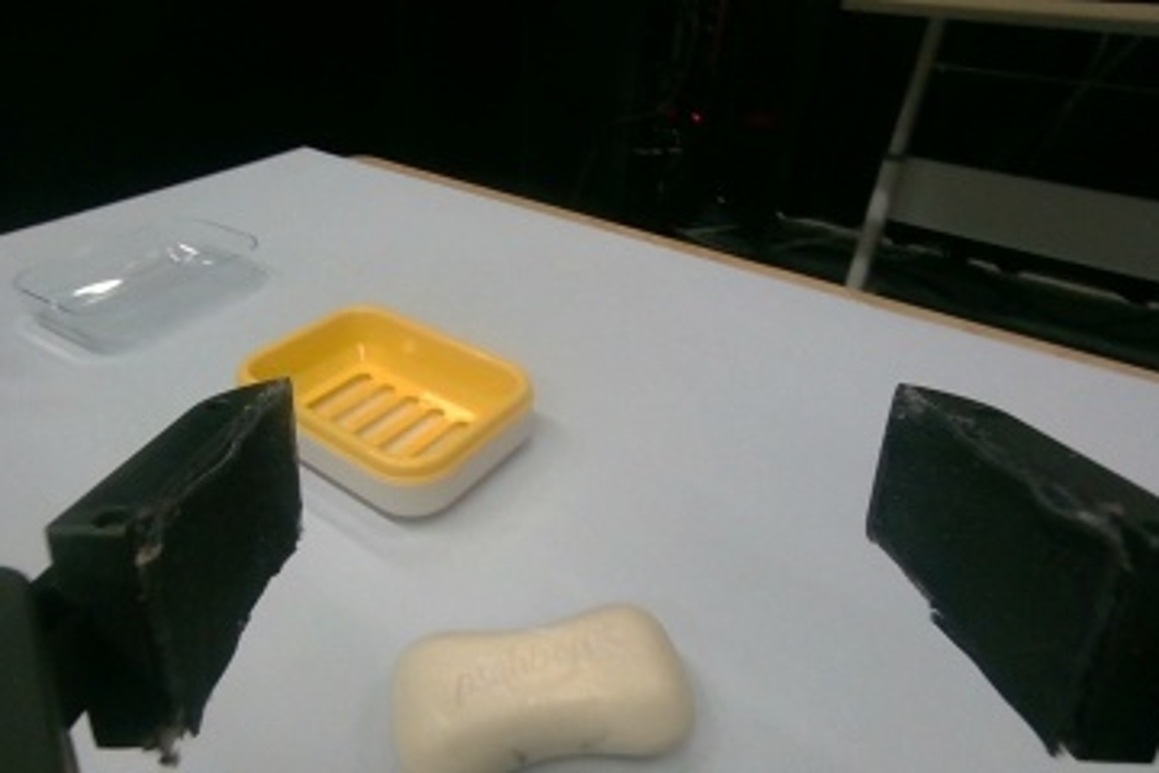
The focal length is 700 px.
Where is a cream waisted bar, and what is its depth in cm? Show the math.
Location: (542, 697)
Edge pixels: (393, 705), (688, 676)
Size in the image = sqrt((688 - 393)**2 + (705 - 676)**2) = 296 px
True size ~ 9.0 cm
Distance from the camera = focal length * true size / size in the image = 700 * 9.0 / 296 = 21.3 cm
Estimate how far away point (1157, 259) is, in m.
1.301
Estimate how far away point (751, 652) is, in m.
0.251
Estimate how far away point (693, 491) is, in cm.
32.1
